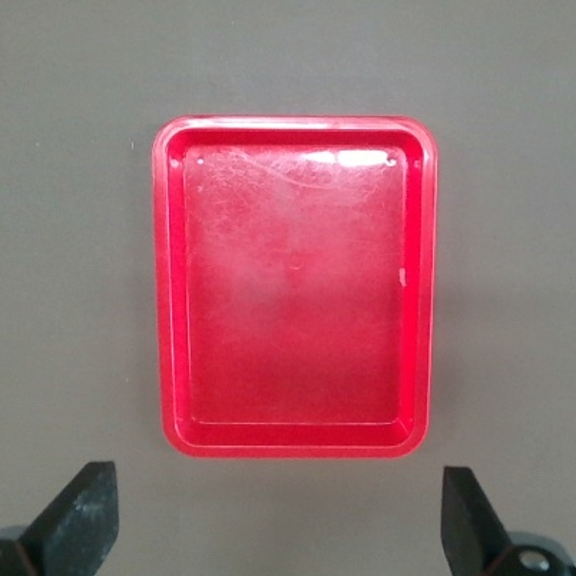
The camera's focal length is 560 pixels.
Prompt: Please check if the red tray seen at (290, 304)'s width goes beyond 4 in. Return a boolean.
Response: True

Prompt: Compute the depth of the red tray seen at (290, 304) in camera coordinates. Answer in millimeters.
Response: Depth: 561 mm.

